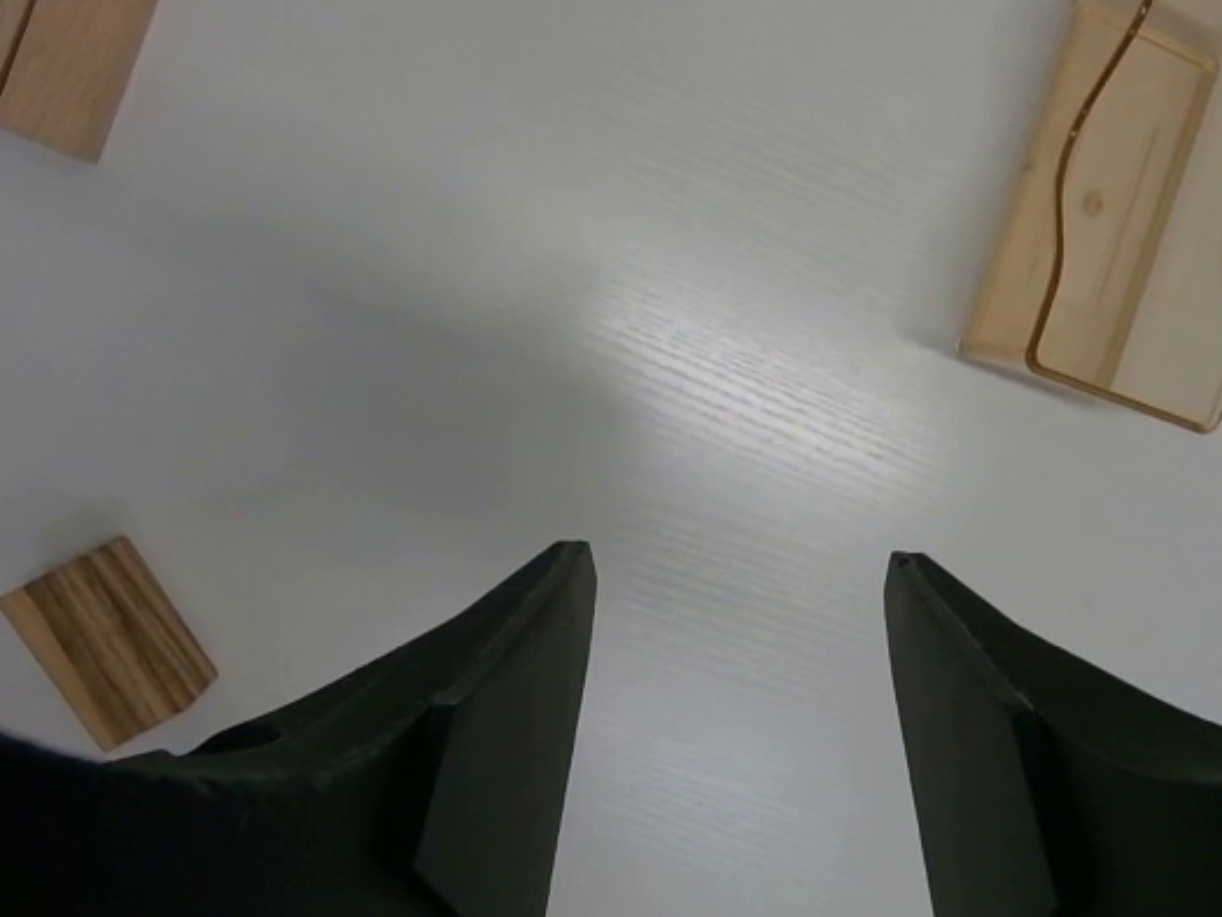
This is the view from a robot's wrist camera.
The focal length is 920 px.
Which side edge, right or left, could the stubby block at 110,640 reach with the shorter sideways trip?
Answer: left
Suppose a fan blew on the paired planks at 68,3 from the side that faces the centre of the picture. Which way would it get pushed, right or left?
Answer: left
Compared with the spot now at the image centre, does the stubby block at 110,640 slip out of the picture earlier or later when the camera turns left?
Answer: later
